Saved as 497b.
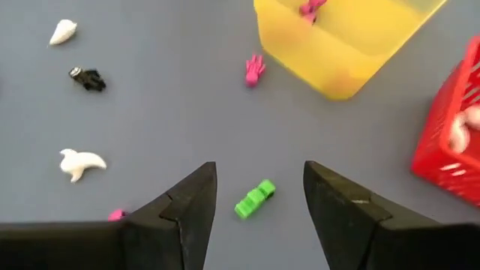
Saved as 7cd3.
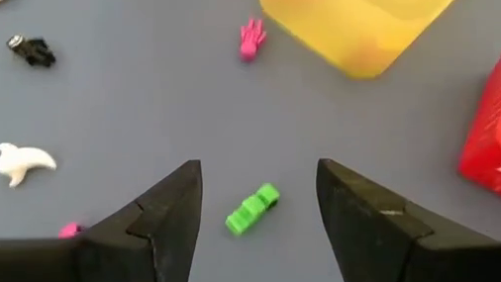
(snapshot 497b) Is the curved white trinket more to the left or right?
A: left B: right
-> A
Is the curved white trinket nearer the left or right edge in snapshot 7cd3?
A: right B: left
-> B
